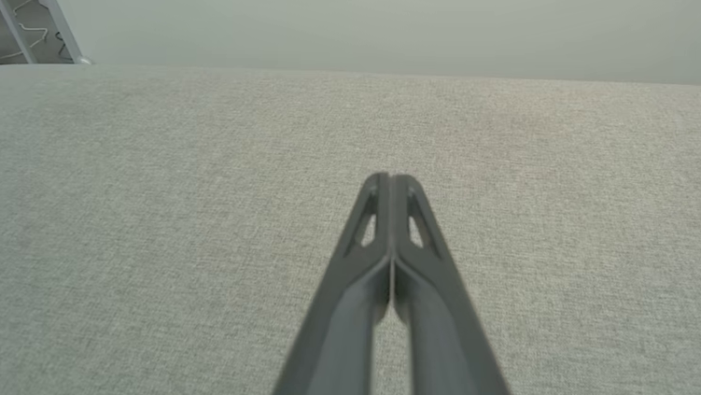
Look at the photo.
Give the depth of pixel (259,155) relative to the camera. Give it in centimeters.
34
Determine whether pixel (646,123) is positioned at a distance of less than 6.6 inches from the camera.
No.
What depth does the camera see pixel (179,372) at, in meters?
0.23
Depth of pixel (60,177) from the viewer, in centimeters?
34
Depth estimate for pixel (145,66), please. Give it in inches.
20
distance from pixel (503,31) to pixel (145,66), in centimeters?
44
